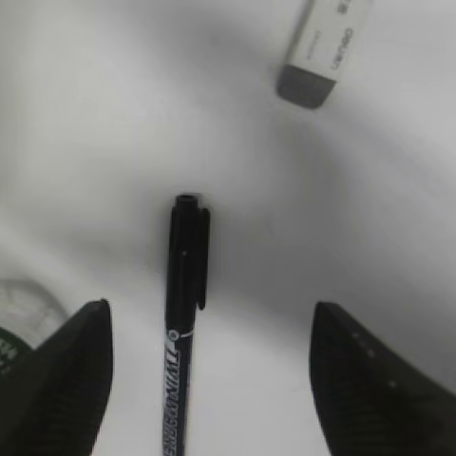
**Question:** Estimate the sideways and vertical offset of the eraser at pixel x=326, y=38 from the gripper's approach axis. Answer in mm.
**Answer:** Move 36 mm to the right and 70 mm up.

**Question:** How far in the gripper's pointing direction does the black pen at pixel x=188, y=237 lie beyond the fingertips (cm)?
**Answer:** Looks like 5.1 cm.

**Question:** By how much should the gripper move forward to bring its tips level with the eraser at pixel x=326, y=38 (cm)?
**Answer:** Still 5.5 cm.

